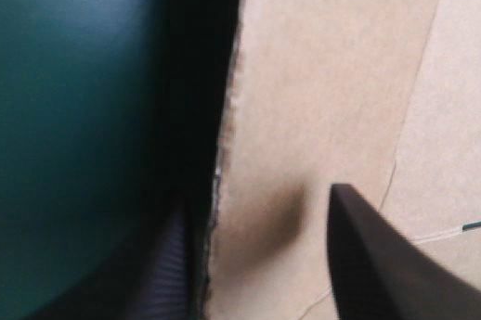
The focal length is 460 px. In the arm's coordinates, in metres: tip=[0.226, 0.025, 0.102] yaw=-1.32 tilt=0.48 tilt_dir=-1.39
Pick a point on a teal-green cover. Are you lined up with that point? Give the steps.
Teal-green cover: at (55, 86)
Spot straight below the gripper: (218, 172)
Offset right in the image ≈ -0.040 m
Offset up in the image ≈ 0.036 m
Image right, in the arm's axes = (cos(yaw), sin(yaw)) = (cos(-1.32), sin(-1.32)) = (0.248, -0.969)
Image up, in the arm's axes = (-sin(yaw), cos(yaw)) = (0.969, 0.248)
Move = offset right × image right + offset up × image up = -0.040 × (0.248, -0.969) + 0.036 × (0.969, 0.248) = (0.025, 0.048) m
Target = tip + move = (0.226, 0.025) + (0.025, 0.048) = (0.251, 0.073) m
Length of the move = √(0.025² + 0.048²) = 0.054 m
Lined up (within 0.02 m)? 0.054 ≥ 0.02, so no
